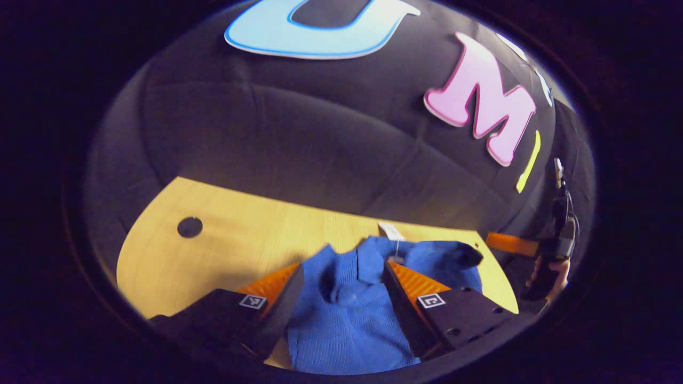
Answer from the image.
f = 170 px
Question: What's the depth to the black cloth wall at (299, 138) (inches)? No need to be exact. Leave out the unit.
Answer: 9

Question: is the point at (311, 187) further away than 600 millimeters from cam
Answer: no

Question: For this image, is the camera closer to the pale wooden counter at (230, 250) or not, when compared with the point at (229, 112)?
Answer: no

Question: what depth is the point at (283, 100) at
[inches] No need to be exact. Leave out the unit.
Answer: 7

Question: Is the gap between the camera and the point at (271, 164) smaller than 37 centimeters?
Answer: yes

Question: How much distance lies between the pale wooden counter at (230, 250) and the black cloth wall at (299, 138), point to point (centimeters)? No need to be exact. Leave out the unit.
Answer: 27

